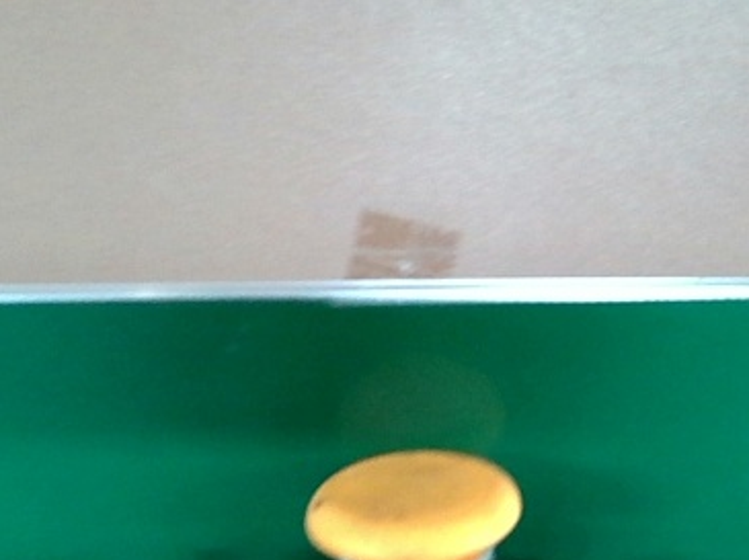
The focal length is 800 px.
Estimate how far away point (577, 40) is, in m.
0.215
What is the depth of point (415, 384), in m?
0.156
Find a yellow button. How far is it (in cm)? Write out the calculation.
Location: (415, 515)
Edge pixels: (306, 517), (518, 517)
Span in the image = 518 − 306 = 212 px
Physical span ≈ 3.8 cm
Depth = focal length × physical span ÷ span in the image = 800 × 3.8 ÷ 212 = 14.3 cm
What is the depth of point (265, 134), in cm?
22.1
